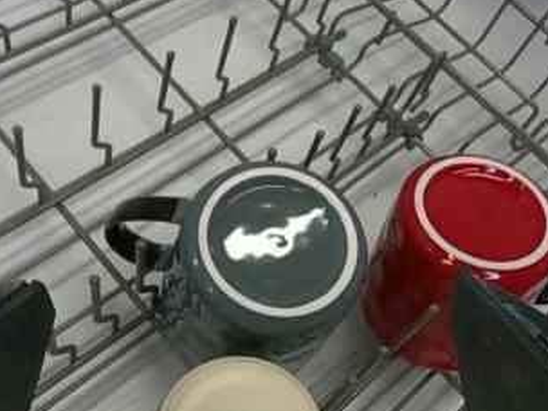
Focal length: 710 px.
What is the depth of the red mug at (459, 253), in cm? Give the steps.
True size ≈ 11.3 cm
Edges: (366, 314), (546, 197)
Apparent size = √((546 - 366)² + (314 - 197)²) = 215 px
Distance = focal length × true size / apparent size = 710 × 11.3 / 215 = 37.3 cm
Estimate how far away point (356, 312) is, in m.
0.43
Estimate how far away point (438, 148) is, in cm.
51.7
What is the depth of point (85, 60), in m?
0.48
